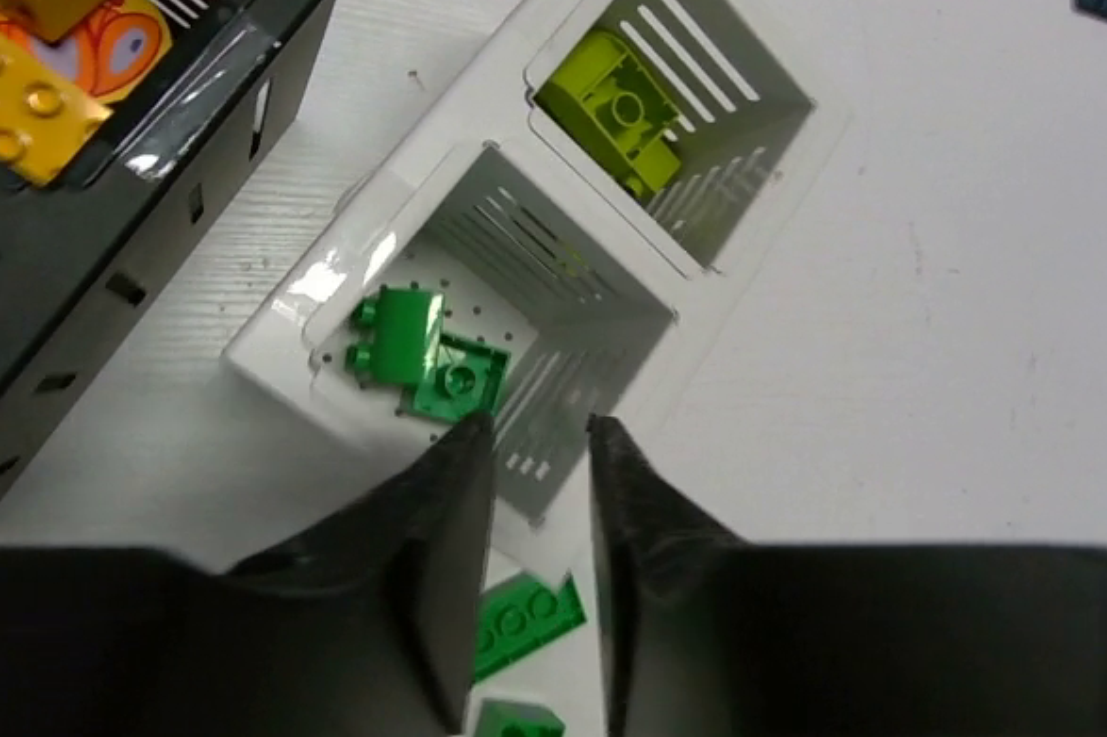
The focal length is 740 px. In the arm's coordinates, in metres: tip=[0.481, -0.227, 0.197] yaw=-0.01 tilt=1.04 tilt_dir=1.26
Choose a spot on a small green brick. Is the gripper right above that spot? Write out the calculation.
Small green brick: pixel (525, 615)
Spot straight below the gripper: (359, 418)
Error right in the image: about 0.073 m
Error up in the image: about -0.087 m
Image right, in the arm's axes = (cos(yaw), sin(yaw)) = (cos(-0.01), sin(-0.01)) = (1.000, -0.010)
Image up, in the arm's axes = (-sin(yaw), cos(yaw)) = (0.010, 1.000)
Move = error right * image right + error up * image up = 0.073 * (1.000, -0.010) + (-0.087) * (0.010, 1.000) = (0.072, -0.088) m
New position = tip + move = (0.481, -0.227) + (0.072, -0.088) = (0.553, -0.315) m
Length of the move = sqrt(0.072^2 + (-0.088)^2) = 0.114 m
Lined up (within 0.02 m)? 0.114 >= 0.02, so no
